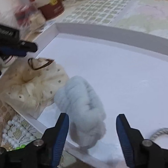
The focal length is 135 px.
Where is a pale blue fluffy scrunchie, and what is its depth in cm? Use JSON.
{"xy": [84, 105], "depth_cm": 13.5}
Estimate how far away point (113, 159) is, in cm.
14.0
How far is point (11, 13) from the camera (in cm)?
31.9
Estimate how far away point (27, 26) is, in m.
0.33
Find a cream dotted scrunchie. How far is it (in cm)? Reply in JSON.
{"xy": [35, 86], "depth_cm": 19.5}
